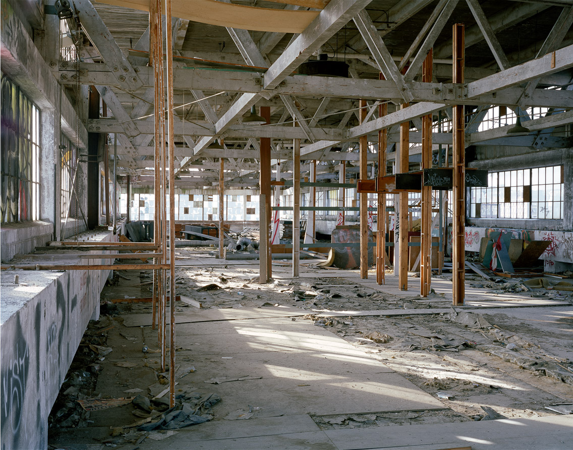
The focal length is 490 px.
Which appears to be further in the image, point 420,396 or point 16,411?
point 420,396

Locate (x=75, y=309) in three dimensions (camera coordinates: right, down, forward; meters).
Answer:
(-2.35, 0.94, 5.50)

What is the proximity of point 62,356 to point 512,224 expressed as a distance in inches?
756

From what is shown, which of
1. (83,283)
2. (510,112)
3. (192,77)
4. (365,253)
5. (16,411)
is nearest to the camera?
(16,411)

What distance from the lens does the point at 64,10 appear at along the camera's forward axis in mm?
7094

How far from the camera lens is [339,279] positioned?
13.8m

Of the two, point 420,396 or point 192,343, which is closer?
point 420,396

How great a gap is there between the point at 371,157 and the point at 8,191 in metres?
14.1

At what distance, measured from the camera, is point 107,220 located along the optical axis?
14828 mm

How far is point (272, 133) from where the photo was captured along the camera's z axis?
13102mm

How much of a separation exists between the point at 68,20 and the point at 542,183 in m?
16.8

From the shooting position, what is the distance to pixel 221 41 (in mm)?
11742

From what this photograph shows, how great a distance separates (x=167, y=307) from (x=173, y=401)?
19.0ft

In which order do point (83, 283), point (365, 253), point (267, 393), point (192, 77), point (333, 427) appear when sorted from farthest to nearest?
point (365, 253)
point (192, 77)
point (83, 283)
point (267, 393)
point (333, 427)

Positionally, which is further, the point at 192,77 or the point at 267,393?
the point at 192,77

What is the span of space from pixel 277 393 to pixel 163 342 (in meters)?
1.46

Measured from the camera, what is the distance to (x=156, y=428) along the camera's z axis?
416cm

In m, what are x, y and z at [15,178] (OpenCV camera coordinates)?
(-3.50, -0.60, 6.37)

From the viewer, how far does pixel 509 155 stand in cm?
2014

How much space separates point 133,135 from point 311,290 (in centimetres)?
601

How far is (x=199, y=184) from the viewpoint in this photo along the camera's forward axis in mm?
41281

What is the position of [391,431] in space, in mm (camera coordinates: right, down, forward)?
(875, 1715, 4098)

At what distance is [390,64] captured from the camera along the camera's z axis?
8.17m
